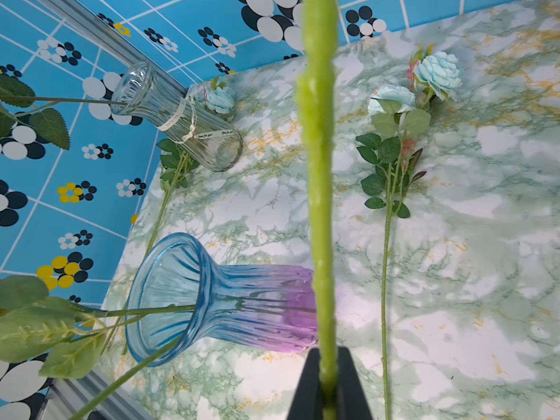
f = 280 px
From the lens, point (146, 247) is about 28 inches away.
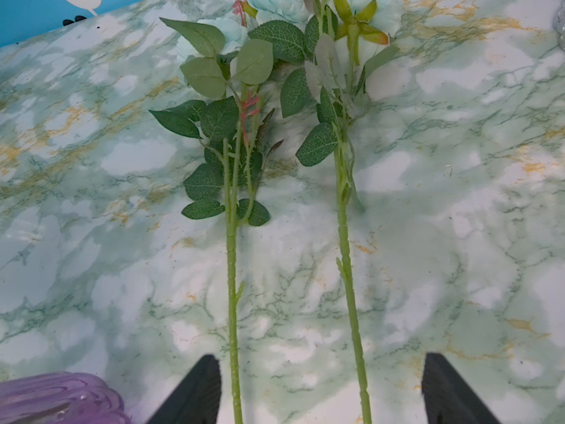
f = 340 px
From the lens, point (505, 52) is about 10 inches away.
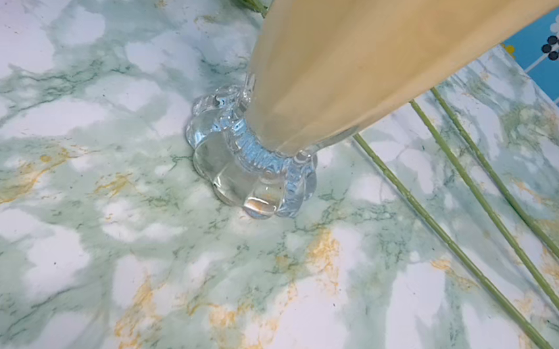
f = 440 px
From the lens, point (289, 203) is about 11 inches away.
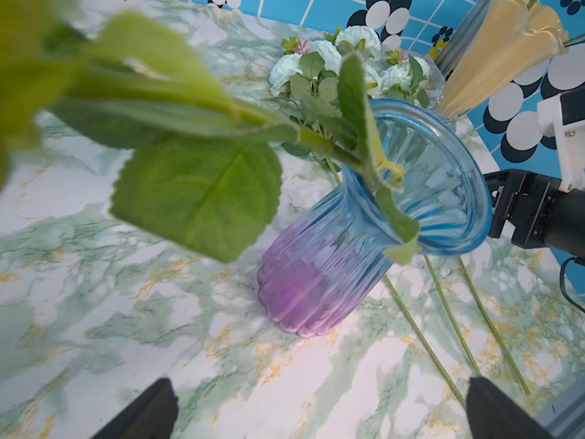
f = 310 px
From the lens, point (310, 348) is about 13 inches away.
